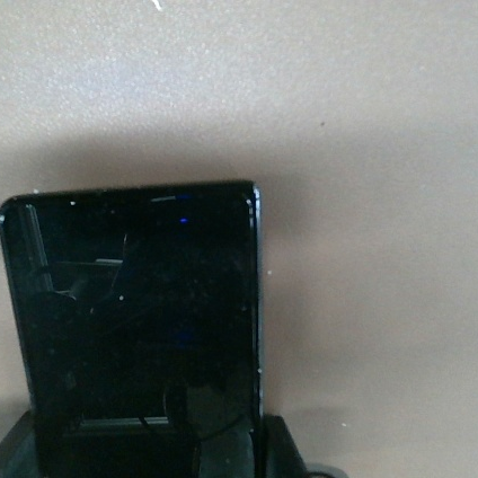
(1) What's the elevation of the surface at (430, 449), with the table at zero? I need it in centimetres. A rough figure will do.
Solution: Approximately 0 cm
